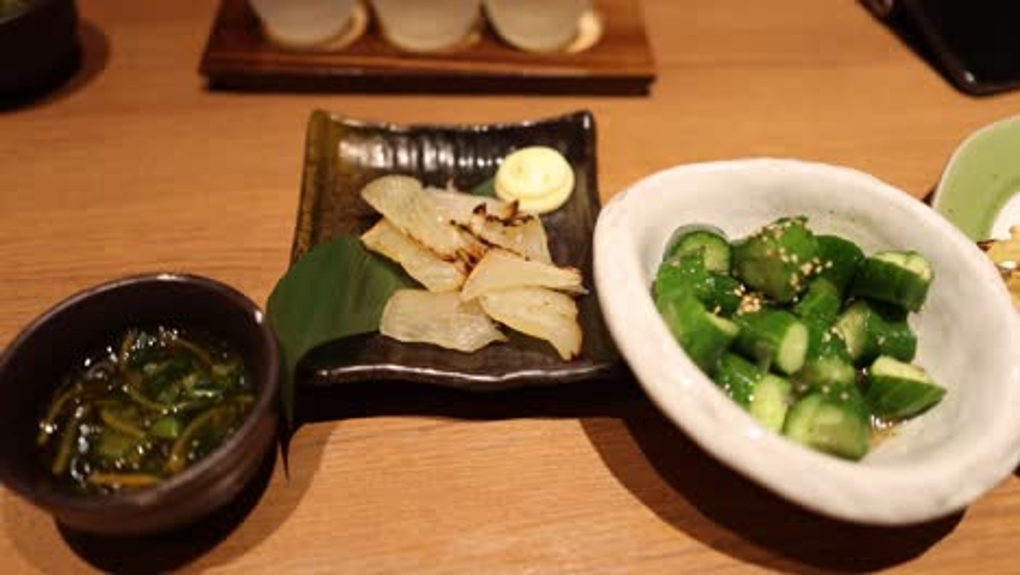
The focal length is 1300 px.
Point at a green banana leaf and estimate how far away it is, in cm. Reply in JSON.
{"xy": [328, 303], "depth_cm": 51.0}
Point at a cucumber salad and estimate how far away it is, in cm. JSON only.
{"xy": [800, 329], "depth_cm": 47.8}
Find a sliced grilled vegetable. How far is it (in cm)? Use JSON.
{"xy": [439, 321], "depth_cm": 51.8}
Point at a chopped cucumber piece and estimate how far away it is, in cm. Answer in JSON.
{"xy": [776, 258], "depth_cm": 49.6}
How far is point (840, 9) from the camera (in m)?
0.731
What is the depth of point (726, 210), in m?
0.531
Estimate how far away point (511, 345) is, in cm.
51.7
